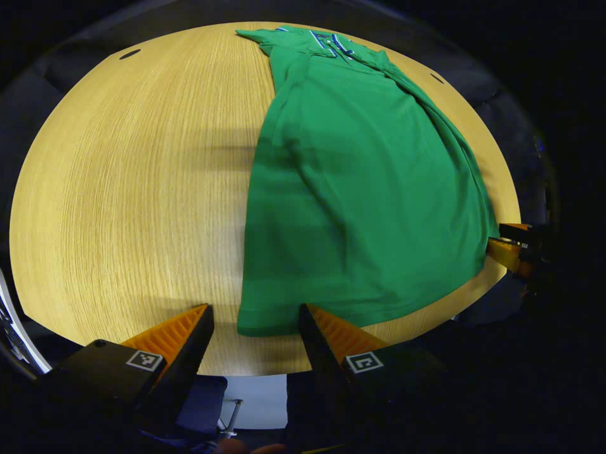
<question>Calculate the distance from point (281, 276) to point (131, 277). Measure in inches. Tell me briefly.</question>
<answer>4.4 inches or so.</answer>
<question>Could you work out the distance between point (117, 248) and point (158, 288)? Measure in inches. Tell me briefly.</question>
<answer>2.0 inches</answer>
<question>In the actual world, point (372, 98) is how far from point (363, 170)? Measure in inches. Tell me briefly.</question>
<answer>I'd say 4.8 inches.</answer>
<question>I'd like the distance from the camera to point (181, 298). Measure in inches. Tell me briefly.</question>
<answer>4.4 inches, roughly.</answer>
